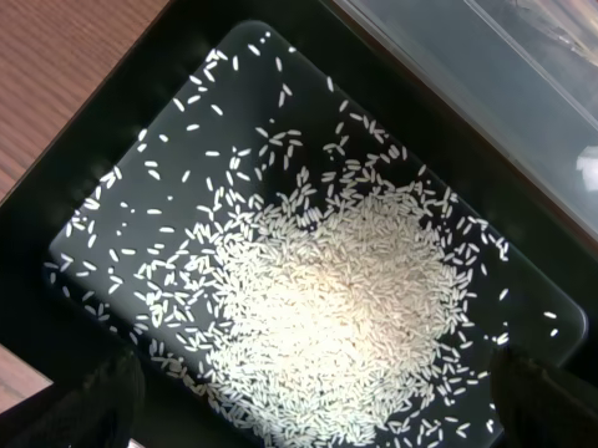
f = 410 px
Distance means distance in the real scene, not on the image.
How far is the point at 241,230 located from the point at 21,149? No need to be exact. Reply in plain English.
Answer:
The vector from the point at 241,230 to the point at 21,149 has a length of 11 centimeters.
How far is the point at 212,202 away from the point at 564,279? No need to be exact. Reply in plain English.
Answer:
In the real scene, the point at 212,202 and the point at 564,279 are separated by 19 centimeters, point to point.
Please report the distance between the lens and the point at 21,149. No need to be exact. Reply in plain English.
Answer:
Looking through the camera, the point at 21,149 is about 20 centimeters away.
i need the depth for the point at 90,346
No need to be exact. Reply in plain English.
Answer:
The scene depth at the point at 90,346 is 20 centimeters.
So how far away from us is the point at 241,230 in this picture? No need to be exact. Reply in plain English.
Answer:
The z-distance from the camera to the point at 241,230 is 20 centimeters.
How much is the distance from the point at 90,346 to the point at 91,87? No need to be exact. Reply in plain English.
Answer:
Taking depth into account, the point at 90,346 and the point at 91,87 are 12 centimeters apart.
